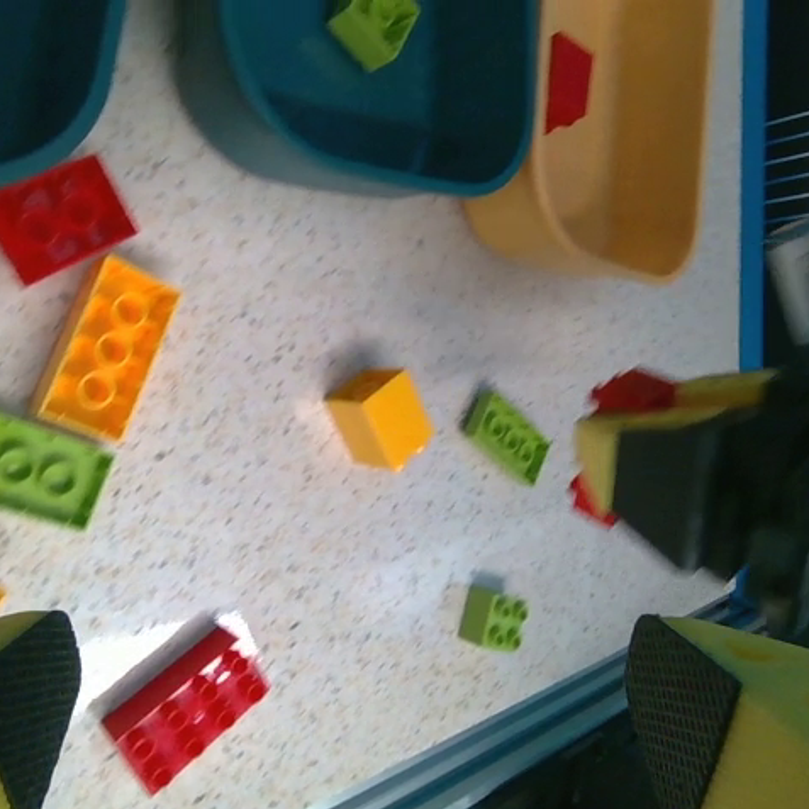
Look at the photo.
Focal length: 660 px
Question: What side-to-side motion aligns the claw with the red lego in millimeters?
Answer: 120 millimetres to the right to line up with the red lego.

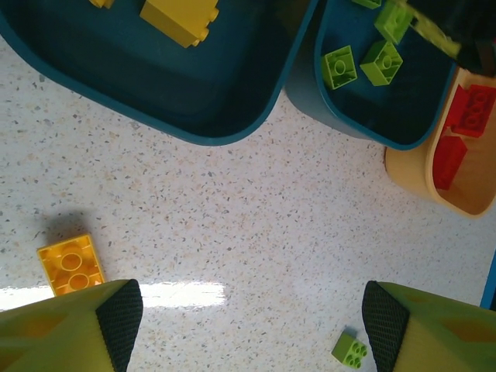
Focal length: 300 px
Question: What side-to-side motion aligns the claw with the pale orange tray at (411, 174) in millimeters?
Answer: 174 millimetres to the right to line up with the pale orange tray at (411, 174).

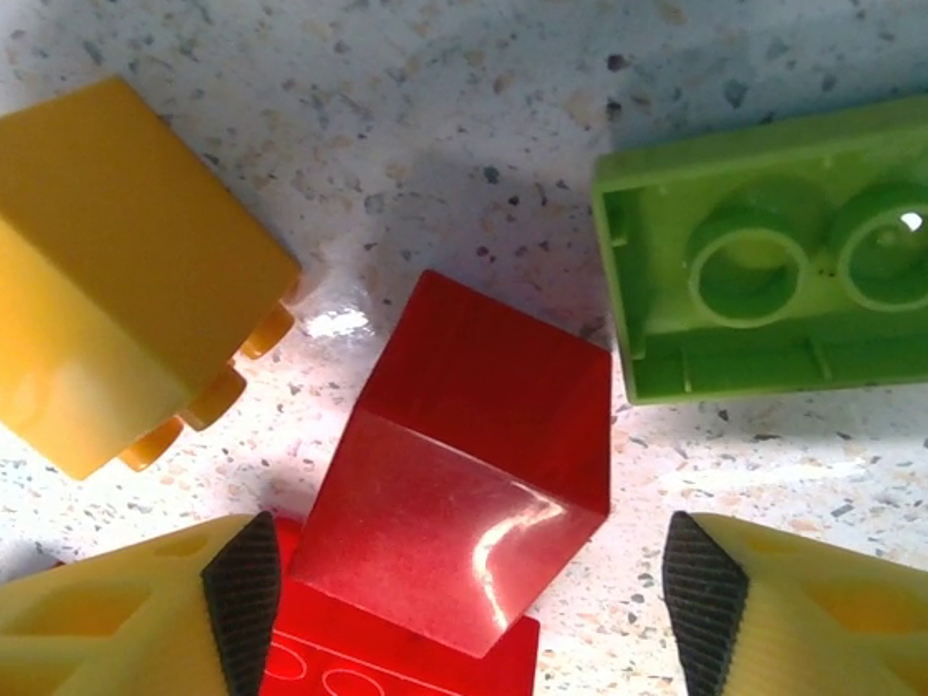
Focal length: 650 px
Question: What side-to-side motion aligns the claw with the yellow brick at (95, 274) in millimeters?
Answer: 43 millimetres to the left to line up with the yellow brick at (95, 274).

